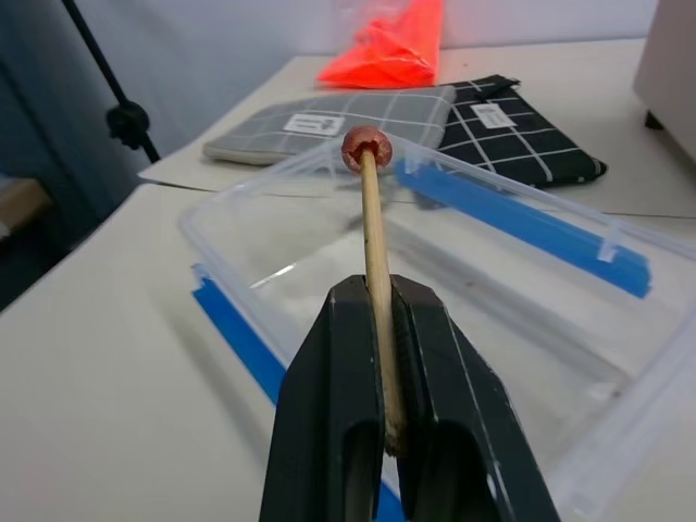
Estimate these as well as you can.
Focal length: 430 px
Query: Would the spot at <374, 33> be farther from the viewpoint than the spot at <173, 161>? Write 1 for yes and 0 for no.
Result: 1
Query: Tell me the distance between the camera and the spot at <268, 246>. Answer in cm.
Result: 28.4
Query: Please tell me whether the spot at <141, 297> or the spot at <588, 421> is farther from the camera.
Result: spot at <141, 297>
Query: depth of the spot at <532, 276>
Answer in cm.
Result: 24.6
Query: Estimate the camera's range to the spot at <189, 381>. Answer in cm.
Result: 22.2
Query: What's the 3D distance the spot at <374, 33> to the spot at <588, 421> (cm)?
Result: 54.0
